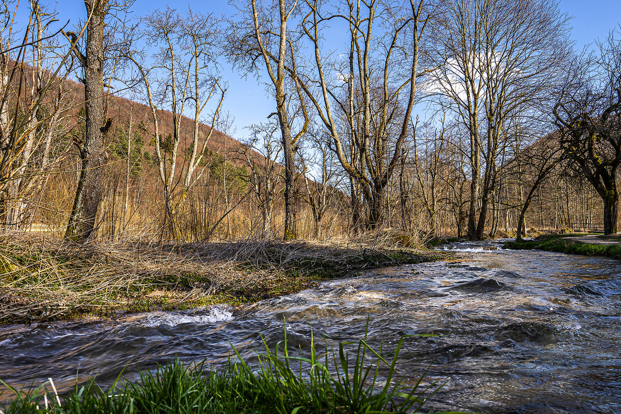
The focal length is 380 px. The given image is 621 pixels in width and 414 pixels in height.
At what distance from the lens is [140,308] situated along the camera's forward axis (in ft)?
16.1

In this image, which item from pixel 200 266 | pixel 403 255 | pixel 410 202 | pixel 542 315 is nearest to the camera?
pixel 542 315

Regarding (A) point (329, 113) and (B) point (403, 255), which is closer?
(B) point (403, 255)

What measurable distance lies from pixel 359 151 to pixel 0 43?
959 centimetres

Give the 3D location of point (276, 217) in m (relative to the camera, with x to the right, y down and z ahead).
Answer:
(-0.91, 0.27, 10.71)

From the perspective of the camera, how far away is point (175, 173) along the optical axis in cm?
3101

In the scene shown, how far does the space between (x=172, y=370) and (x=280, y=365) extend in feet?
1.75

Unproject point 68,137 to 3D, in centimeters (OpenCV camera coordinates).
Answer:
(-448, -132, 746)

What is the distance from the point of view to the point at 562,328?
349cm

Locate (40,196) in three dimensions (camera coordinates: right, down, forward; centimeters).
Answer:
(-395, -18, 600)

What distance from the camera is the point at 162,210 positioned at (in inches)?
331

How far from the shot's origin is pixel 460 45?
16.9 m

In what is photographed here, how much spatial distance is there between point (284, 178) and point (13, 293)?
711cm

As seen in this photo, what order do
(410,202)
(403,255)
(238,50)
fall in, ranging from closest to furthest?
(403,255), (238,50), (410,202)

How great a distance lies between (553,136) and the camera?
588 inches

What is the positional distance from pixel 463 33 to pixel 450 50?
0.89 meters

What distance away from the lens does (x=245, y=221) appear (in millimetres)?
10687

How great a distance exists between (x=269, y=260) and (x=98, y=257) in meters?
2.92

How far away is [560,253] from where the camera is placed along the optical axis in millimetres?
11151

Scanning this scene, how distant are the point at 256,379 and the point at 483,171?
2200 centimetres

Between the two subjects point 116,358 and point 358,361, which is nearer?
point 358,361

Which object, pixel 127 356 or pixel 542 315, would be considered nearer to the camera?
pixel 127 356

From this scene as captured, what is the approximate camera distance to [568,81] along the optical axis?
1459 cm
